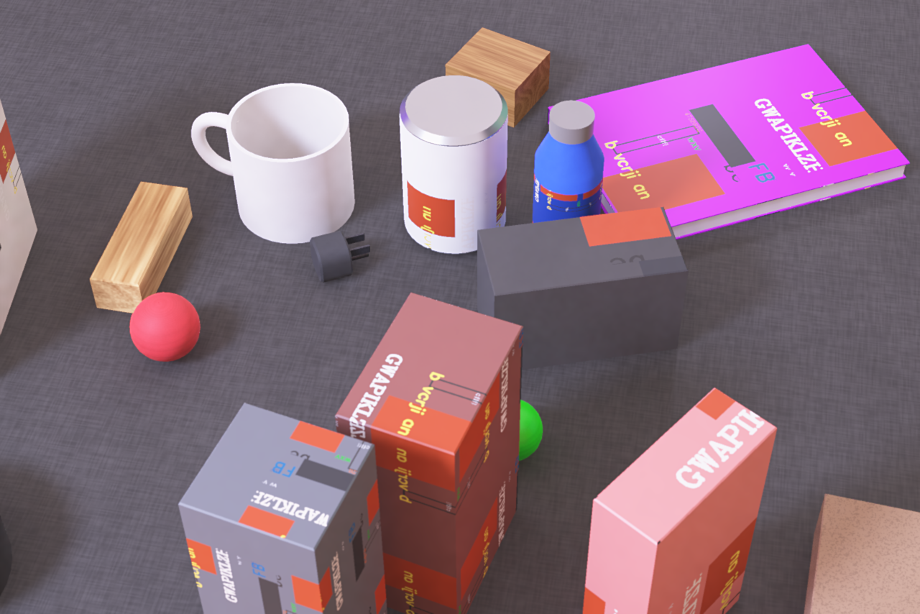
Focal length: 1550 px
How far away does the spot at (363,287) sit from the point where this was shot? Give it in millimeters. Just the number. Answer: 1089
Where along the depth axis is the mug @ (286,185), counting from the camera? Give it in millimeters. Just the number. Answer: 1079
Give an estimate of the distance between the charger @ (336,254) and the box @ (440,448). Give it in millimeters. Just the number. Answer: 325
